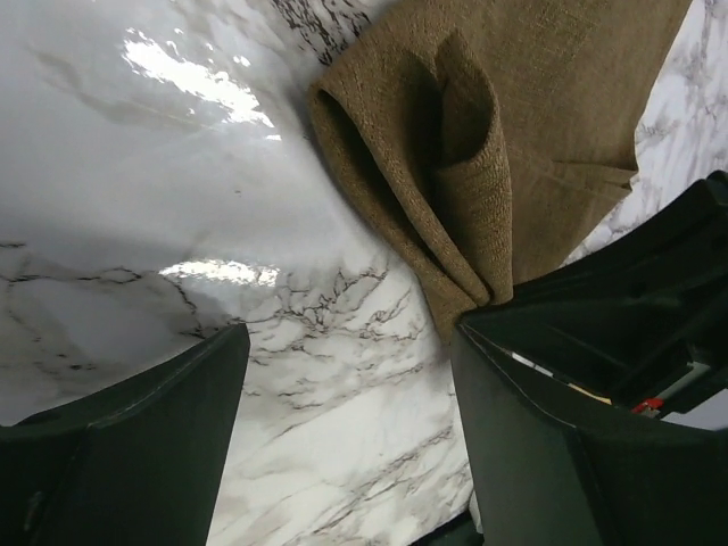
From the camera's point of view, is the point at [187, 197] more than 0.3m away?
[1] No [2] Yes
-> [1] No
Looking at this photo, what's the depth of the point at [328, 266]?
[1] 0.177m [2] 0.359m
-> [1] 0.177m
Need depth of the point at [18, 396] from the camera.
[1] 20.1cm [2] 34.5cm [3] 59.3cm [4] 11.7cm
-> [4] 11.7cm
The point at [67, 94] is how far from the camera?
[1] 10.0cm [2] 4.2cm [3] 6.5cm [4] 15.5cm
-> [1] 10.0cm
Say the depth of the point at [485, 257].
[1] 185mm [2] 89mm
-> [1] 185mm
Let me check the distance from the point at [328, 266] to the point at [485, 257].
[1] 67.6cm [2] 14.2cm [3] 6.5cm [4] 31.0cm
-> [3] 6.5cm
